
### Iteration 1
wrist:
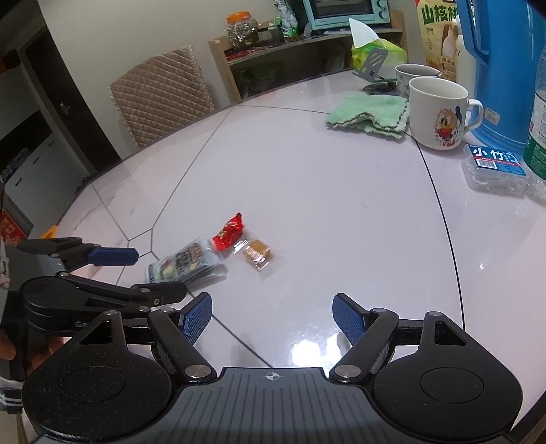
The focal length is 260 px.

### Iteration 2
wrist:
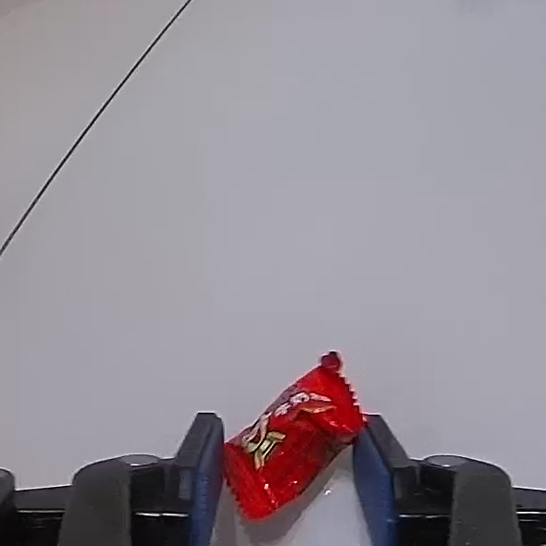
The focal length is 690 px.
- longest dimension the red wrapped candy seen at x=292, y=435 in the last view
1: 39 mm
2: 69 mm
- 1
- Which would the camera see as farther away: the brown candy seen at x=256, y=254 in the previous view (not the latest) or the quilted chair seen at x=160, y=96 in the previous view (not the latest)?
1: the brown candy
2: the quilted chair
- 2
